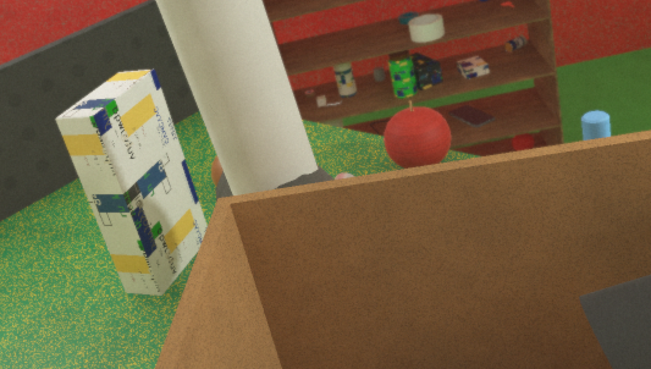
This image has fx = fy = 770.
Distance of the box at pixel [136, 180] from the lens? The box at pixel [136, 180] has a depth from the camera of 618 millimeters.
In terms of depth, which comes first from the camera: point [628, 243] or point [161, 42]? In the depth comparison of point [628, 243] and point [161, 42], the closer one is point [628, 243].
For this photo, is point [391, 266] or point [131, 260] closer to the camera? Of point [391, 266] and point [131, 260], the shallower in depth is point [391, 266].
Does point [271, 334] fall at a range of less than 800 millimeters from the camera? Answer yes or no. Yes
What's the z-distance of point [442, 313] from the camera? The depth of point [442, 313] is 423 millimeters.
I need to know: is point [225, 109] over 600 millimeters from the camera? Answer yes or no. No
